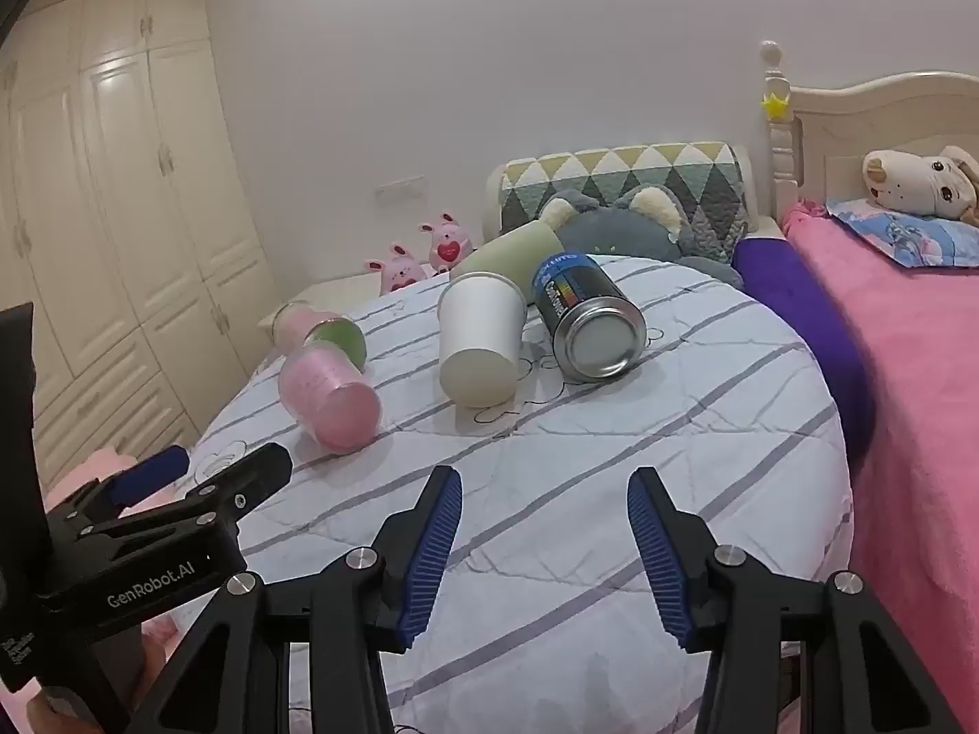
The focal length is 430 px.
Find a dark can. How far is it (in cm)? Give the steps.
Position in the image: (597, 332)
Endpoints: (548, 328), (627, 299)
Size in pixels = √((627 - 548)² + (328 - 299)²) = 84 px
True size ≈ 5.5 cm
Distance from the camera = focal length · true size / size in pixels = 430 · 5.5 / 84 = 28.2 cm
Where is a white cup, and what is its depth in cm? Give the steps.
Position in the image: (482, 308)
Endpoints: (440, 339), (520, 339)
Size in pixels = 520 - 440 = 80 px
True size ≈ 5.5 cm
Distance from the camera = focal length · true size / size in pixels = 430 · 5.5 / 80 = 29.6 cm
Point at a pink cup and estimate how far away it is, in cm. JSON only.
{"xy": [326, 394], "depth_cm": 25.0}
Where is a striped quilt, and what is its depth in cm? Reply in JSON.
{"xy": [544, 674], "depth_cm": 13.2}
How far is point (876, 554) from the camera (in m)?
0.385
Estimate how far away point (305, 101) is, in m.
1.245
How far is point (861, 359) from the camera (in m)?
0.490
